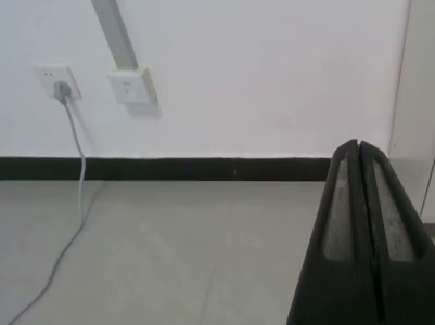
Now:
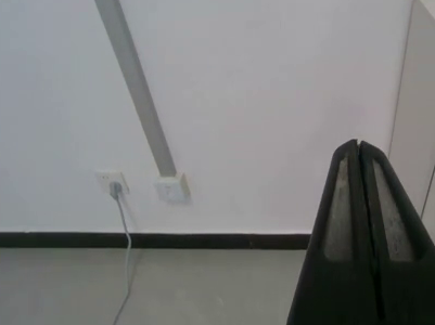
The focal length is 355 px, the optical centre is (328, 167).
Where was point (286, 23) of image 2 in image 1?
out of view
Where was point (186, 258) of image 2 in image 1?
[155, 190]
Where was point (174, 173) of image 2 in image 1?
[134, 67]
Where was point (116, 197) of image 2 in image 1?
[64, 102]
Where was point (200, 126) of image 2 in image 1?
out of view
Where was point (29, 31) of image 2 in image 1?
out of view
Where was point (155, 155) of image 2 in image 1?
[108, 35]
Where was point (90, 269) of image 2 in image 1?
[36, 202]
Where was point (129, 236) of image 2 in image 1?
[85, 162]
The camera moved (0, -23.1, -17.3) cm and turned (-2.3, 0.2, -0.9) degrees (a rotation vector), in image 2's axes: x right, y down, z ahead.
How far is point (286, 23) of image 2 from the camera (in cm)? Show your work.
In image 1: out of view, so can't triangulate
Depth ≈ 62.9 cm
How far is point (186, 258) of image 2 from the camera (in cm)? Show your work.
In image 1: (155, 190)
Lens distortion: small
Without the rotation = (155, 190) rotated by (2.3, -0.2, 0.9) degrees = (154, 173)
Parallax in y = 173 - 258 = -85 px
Pixels from centre = 173 - 167 = 6 px
Depth = (focal length * move down - pixels from centre * move ahead) / parallax = (355 * (-23.1) - 6 * (-17.3)) / (-85) = (-8200.5 - (-103.8)) / (-85) = -8096.7 / (-85) = 95.3 cm
